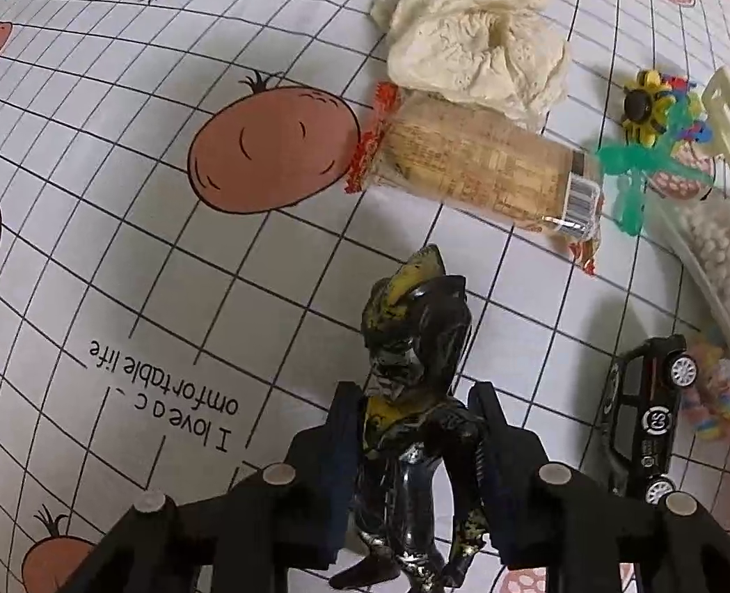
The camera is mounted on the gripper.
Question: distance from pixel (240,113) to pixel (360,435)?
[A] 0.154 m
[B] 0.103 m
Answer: [A]

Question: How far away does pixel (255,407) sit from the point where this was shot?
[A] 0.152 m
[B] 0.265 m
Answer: [A]

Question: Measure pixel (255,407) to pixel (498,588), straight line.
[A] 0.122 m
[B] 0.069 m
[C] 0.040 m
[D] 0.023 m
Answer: [A]

